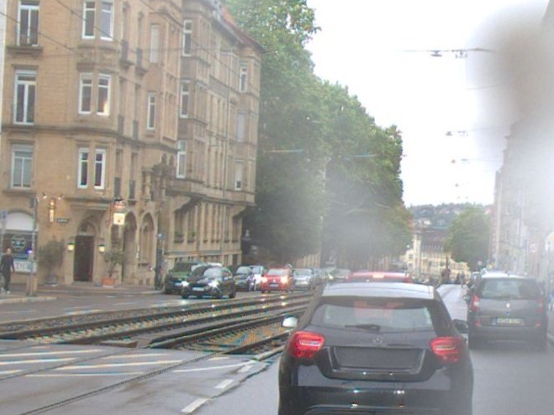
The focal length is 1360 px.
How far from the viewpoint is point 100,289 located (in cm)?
6881

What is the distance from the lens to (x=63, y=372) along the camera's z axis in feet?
63.2

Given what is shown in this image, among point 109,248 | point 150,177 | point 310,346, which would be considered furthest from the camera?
point 150,177

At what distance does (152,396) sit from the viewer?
16450 millimetres

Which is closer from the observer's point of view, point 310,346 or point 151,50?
point 310,346

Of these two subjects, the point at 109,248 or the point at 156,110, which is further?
the point at 156,110

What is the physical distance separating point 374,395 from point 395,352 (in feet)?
1.30

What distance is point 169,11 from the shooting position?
75941 mm

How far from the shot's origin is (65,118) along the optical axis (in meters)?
68.0

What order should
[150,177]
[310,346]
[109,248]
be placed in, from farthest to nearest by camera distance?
[150,177]
[109,248]
[310,346]

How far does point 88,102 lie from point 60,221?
7.34 meters

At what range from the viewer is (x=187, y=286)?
2705 inches

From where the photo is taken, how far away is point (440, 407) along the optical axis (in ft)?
37.7

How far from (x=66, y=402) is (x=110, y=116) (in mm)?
52965

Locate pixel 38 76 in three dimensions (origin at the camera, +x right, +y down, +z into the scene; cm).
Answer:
(-1153, -603, 6850)

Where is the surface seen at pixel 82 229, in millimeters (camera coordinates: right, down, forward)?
(-9429, 1078, 68197)

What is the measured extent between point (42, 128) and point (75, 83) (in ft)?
8.79

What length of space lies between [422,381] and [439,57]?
47.4 metres

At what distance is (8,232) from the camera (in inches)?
2597

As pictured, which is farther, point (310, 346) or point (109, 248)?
point (109, 248)

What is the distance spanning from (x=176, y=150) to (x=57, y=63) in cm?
1245

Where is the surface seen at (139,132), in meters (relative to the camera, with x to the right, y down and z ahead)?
(-7.25, -3.82, 74.24)

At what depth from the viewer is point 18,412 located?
14145 millimetres
